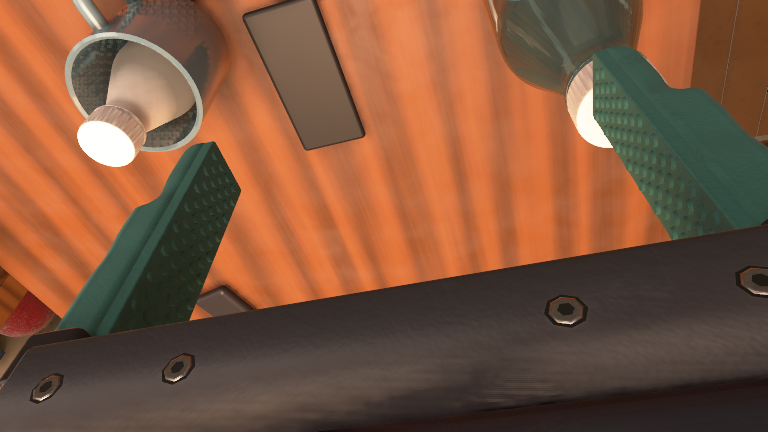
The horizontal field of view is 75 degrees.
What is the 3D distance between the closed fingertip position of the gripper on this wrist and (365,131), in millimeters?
310

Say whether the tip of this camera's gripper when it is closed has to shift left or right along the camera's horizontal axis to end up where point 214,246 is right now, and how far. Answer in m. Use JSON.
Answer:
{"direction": "left", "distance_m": 0.052}

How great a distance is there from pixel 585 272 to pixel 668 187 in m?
0.052

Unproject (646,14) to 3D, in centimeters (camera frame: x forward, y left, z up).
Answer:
(38.0, -19.8, 15.2)

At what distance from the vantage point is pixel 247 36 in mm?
399

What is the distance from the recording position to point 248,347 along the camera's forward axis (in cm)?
6.7

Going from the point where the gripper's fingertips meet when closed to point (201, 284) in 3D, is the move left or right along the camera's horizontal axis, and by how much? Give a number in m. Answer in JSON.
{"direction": "left", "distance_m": 0.052}

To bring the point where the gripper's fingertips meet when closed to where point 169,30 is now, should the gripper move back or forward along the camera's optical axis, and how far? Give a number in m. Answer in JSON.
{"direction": "forward", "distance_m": 0.186}

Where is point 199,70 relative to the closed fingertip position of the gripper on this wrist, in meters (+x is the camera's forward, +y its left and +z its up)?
(0.194, 0.131, 0.073)

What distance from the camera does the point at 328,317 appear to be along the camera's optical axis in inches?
2.65

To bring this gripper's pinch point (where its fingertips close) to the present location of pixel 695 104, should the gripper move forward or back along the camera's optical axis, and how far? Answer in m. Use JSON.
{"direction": "back", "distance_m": 0.047}

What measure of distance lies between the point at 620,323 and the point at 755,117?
1.326 m

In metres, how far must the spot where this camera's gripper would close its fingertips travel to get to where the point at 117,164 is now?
0.241

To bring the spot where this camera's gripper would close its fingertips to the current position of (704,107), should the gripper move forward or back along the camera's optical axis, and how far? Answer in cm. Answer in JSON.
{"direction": "back", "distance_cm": 4.8}

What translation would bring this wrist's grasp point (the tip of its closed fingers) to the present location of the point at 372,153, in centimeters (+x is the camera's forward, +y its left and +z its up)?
(32.1, 1.5, 3.2)

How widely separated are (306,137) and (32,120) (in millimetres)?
251

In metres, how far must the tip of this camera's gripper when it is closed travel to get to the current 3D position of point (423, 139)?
0.314

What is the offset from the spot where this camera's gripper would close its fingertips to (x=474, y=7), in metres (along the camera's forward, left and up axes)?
(0.229, -0.064, 0.131)

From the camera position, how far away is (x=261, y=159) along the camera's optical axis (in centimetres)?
47.9

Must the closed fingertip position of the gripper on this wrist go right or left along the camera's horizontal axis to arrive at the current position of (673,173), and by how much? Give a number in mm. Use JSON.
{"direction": "right", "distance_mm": 51}
